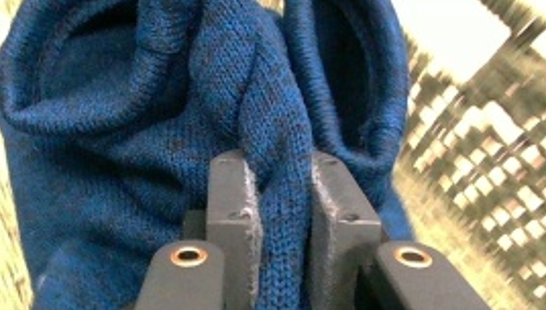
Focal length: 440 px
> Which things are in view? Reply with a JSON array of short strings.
["blue knitted fabric", "two grey gripper fingers", "tan surface", "pale checkered or grid-patterned item"]
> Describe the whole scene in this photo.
A gripper with two dark grey fingers is pinching a fold of dark blue knitted fabric. The fabric is bunched up and fills much of the view. Behind it is a blurry tan surface, with a pale checkered or grid-like pattern on the right.
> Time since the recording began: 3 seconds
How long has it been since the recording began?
3 seconds
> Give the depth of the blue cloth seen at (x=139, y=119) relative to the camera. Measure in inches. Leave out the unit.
4.5
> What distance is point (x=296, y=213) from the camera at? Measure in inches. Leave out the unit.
3.6
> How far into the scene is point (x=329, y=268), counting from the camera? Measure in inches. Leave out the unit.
3.2
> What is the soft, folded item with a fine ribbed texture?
A dark blue knitted fabric item
